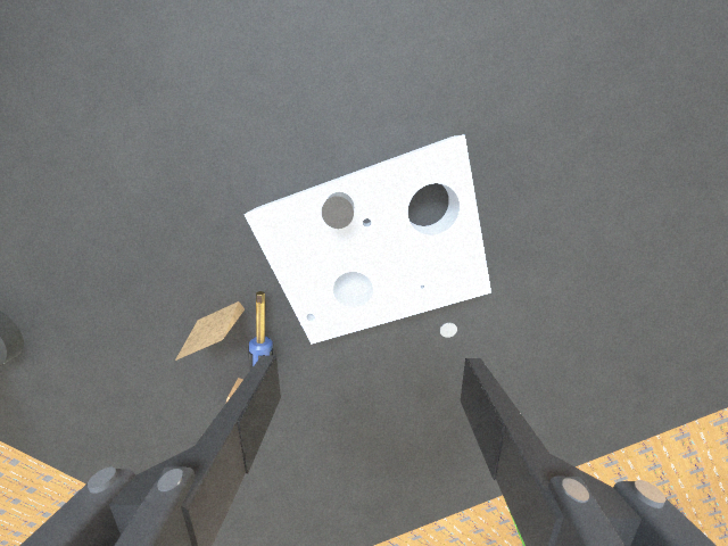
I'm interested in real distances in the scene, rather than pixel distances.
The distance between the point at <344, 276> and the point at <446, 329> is 5.4 inches.
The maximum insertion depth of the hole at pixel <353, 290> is 0.9 inches.
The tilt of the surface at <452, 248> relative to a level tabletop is 0°.
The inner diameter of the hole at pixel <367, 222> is 0.3 inches.
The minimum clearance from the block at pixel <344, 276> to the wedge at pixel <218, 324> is 2.6 inches.
